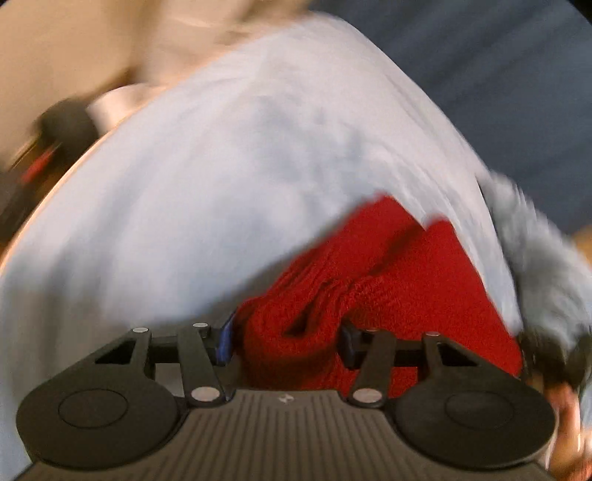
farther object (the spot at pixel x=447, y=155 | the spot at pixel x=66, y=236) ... the spot at pixel x=447, y=155
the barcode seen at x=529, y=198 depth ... barcode not visible
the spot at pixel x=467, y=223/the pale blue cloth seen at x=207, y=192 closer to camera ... the pale blue cloth seen at x=207, y=192
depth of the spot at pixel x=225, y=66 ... 11.3 in
